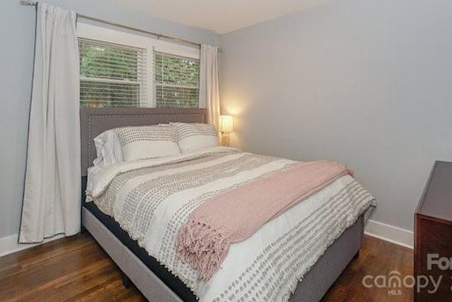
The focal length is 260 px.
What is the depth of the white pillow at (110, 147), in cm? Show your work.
Endpoints: (108, 129), (108, 164)
Real size: about 33.8 cm
Size in the image = 164 - 129 = 35 px
Depth = focal length * real size / size in the image = 260 * 33.8 / 35 = 251.1 cm
